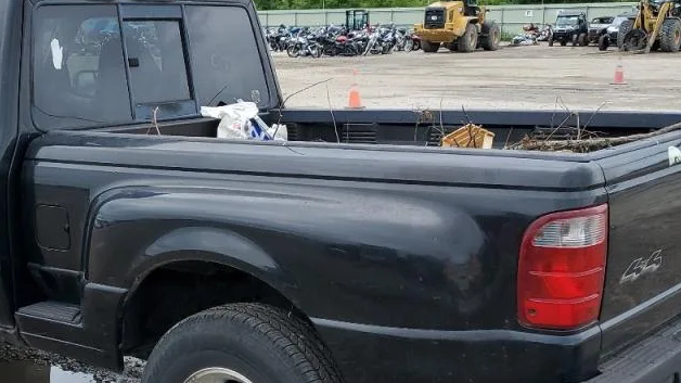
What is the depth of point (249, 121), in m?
4.82
